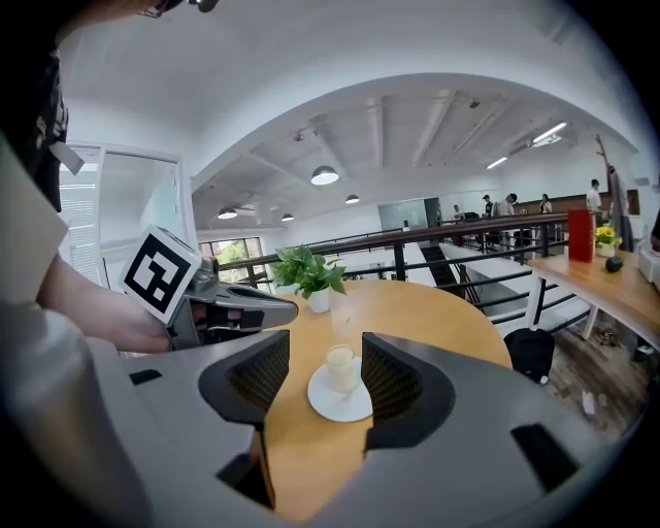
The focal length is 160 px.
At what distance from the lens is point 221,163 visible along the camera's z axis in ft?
4.65

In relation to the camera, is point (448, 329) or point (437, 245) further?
point (437, 245)

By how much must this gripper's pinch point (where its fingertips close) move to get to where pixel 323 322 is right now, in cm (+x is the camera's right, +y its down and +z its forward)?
(-1.2, 17.3, 43.2)

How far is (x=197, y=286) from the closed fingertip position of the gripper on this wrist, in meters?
0.13

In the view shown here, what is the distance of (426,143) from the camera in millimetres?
3616

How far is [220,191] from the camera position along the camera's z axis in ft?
12.77

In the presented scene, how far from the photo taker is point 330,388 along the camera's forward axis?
256 mm

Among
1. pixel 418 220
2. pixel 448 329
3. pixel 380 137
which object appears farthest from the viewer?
pixel 418 220

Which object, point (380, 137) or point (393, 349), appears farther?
point (380, 137)

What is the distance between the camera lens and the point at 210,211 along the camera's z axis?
4116mm

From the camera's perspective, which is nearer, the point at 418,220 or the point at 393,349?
the point at 393,349

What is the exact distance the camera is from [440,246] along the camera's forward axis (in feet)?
16.45

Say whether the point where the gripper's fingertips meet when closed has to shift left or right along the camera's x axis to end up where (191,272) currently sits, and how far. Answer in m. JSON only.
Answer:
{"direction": "left", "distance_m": 0.110}

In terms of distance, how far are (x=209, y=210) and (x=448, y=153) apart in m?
8.17

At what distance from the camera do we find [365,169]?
5.25 m

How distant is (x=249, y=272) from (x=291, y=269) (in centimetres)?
117.3

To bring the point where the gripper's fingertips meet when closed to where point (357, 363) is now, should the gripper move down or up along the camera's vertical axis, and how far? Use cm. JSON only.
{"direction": "down", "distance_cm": 17.9}

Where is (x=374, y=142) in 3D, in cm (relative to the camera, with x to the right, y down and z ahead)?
(134.0, -338.1, 380.2)

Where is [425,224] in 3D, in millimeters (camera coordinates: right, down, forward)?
(3863, -1410, 5569)

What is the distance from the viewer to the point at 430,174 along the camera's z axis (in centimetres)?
498.8

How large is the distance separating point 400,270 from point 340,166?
4.83 metres

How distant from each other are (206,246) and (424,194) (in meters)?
8.34

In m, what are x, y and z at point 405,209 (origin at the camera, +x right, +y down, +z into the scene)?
(3.094, -1.995, 5.726)

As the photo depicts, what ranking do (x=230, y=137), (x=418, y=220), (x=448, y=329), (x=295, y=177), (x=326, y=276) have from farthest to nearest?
(x=418, y=220), (x=295, y=177), (x=230, y=137), (x=326, y=276), (x=448, y=329)

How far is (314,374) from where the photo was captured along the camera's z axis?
29.6cm

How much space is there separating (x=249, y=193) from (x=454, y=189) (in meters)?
7.63

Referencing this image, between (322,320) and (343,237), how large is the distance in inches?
233.86
